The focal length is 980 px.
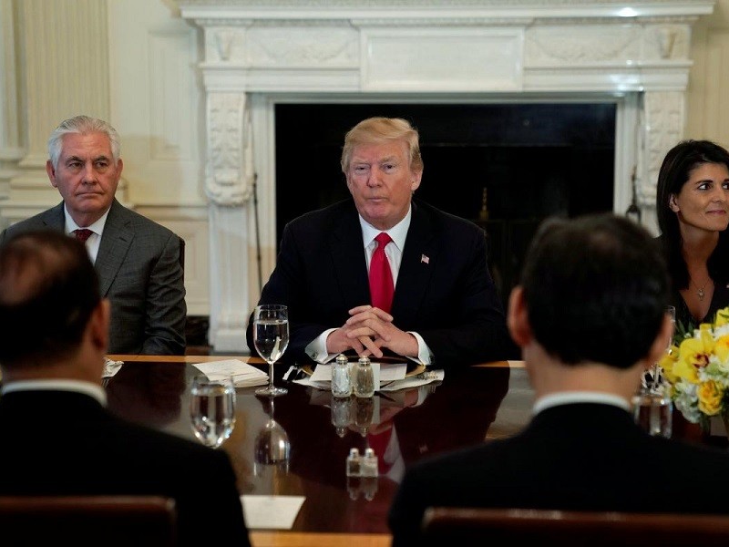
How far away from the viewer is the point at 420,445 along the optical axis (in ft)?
6.07

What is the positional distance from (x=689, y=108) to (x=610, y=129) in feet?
1.49

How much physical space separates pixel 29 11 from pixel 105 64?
49 cm

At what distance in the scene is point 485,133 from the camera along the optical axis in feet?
19.3

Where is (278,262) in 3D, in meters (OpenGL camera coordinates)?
(-0.25, 0.03, -2.88)

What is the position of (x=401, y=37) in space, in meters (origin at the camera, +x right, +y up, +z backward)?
(0.21, 1.31, -5.47)

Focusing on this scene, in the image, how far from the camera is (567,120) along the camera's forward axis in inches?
228

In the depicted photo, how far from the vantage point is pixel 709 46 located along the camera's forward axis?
18.2 ft

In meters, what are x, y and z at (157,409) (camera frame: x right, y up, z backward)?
(-0.44, -0.29, -2.12)

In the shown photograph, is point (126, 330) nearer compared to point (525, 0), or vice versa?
point (126, 330)

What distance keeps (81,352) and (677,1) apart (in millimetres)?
4801

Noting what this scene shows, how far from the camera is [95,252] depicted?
10.4 feet

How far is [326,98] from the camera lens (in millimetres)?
5746

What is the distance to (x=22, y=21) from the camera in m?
5.65

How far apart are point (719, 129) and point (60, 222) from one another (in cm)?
388

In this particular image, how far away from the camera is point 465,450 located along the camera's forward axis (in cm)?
110

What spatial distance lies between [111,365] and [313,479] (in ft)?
3.37

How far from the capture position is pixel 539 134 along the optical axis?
229 inches

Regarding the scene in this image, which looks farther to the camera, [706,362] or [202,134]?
[202,134]

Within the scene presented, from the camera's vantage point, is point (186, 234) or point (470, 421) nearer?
point (470, 421)

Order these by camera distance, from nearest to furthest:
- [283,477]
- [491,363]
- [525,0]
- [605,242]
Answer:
[605,242] < [283,477] < [491,363] < [525,0]

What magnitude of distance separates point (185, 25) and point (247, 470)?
448cm

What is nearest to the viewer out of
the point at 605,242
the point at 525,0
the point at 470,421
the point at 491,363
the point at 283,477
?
the point at 605,242
